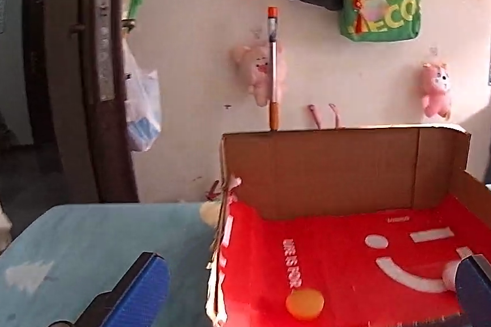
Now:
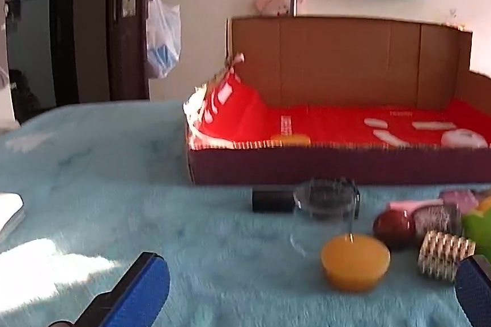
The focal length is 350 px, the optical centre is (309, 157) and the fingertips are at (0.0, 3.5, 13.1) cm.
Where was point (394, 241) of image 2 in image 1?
out of view
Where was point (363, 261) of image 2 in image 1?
out of view
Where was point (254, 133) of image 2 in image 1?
[263, 274]
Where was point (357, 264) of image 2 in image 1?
out of view
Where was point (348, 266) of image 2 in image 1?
out of view
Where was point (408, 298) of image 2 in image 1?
out of view
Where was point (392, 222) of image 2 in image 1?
out of view
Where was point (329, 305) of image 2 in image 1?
out of view
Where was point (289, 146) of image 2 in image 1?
out of view
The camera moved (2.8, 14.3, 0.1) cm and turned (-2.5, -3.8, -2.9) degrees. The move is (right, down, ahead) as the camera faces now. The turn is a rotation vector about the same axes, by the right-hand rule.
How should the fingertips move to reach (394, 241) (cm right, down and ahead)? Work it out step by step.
Same point in image 1: out of view, so can't triangulate
Depth by eye ~ 20.4 cm
Right of the camera ~ 5.1 cm
Down from the camera ~ 5.1 cm
From the fingertips = (right, down, depth) - fingertips = (5.1, 5.1, 20.4) - (0.0, 3.5, 13.1) = (5.1, 1.6, 7.3) cm
Between the fingers? no
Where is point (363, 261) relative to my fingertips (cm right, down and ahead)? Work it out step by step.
Same point in image 1: out of view, so can't triangulate
Depth by eye ~ 17.7 cm
Right of the camera ~ 2.8 cm
Down from the camera ~ 5.4 cm
From the fingertips = (right, down, depth) - fingertips = (2.8, 5.4, 17.7) - (0.0, 3.5, 13.1) = (2.8, 1.9, 4.6) cm
Between the fingers? no
